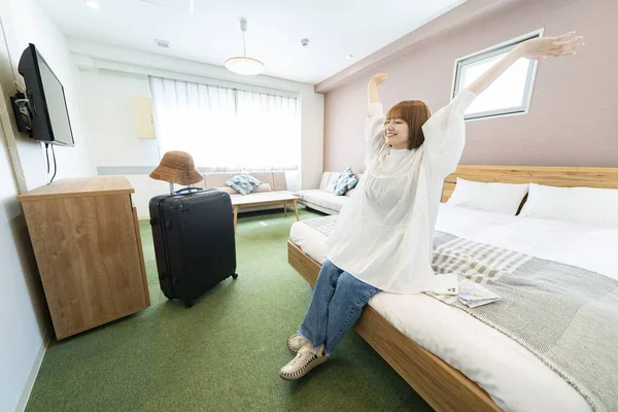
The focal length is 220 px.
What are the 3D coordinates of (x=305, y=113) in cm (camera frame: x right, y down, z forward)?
(-8, -192, 459)

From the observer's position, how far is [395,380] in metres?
1.05

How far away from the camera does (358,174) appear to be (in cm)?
397

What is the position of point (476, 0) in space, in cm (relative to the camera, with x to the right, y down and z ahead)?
(153, -188, 201)

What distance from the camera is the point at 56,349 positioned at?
3.86ft

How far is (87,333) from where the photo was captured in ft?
4.22

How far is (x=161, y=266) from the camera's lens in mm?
1522

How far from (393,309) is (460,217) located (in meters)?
1.28

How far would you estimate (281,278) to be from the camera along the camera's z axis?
193 cm

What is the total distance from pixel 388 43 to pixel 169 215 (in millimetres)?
3297

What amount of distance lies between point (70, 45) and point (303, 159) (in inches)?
145

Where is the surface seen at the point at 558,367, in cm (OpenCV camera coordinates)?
(62, 40, 54)

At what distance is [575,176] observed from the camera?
1.67 m

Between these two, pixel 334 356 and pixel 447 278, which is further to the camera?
pixel 334 356

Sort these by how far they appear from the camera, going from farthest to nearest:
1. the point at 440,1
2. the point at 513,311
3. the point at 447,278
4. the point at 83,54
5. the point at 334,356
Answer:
the point at 83,54, the point at 440,1, the point at 334,356, the point at 447,278, the point at 513,311

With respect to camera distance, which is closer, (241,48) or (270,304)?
(270,304)

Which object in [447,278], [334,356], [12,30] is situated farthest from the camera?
[12,30]

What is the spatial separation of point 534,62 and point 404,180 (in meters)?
2.19

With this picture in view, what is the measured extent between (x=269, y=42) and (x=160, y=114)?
2.07 m

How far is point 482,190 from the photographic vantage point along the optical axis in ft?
6.54

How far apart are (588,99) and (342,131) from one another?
122 inches

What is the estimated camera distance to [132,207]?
4.32ft

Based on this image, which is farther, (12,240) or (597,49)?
(597,49)
